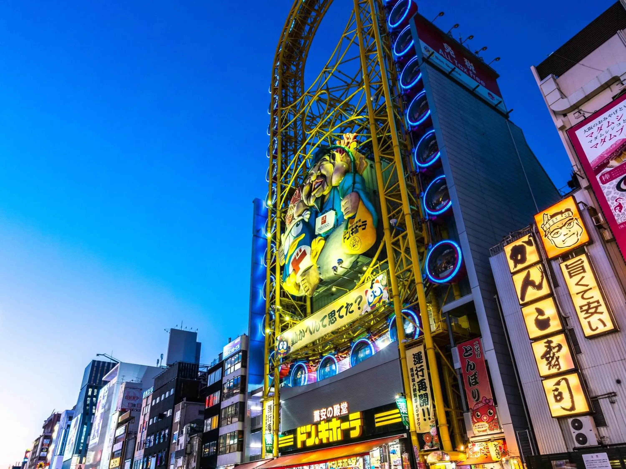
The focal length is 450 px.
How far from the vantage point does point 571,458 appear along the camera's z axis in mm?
15516

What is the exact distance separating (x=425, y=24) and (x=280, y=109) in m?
20.0

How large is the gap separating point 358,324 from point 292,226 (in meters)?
12.3

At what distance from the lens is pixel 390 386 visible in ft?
81.0

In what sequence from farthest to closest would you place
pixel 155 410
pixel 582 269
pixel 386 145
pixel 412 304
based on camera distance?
pixel 155 410, pixel 386 145, pixel 412 304, pixel 582 269

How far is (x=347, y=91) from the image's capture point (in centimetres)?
4119

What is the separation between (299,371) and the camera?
1320 inches

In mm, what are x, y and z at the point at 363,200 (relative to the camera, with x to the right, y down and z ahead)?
(3464, -2340, 30516)

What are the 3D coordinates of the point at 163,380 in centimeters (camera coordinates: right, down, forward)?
(-2371, 2312, 7100)

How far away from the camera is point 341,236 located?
101 ft

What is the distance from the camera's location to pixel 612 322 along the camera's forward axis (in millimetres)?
15859

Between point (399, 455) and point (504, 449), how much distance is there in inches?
209

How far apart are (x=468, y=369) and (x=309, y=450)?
45.6 ft

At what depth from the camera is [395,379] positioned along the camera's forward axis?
80.2 ft

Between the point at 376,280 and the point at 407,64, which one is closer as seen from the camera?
the point at 376,280

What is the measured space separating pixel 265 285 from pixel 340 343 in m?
12.5

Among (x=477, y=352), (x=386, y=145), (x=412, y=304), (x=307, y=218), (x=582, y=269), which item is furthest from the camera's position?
(x=307, y=218)

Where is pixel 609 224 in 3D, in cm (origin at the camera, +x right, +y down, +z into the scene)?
(1110, -36, 1675)

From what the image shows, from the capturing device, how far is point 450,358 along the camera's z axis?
22719 mm

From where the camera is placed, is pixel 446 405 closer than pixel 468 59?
Yes

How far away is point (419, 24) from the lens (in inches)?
1286

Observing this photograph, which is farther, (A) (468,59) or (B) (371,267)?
(A) (468,59)

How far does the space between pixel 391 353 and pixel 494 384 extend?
683 centimetres
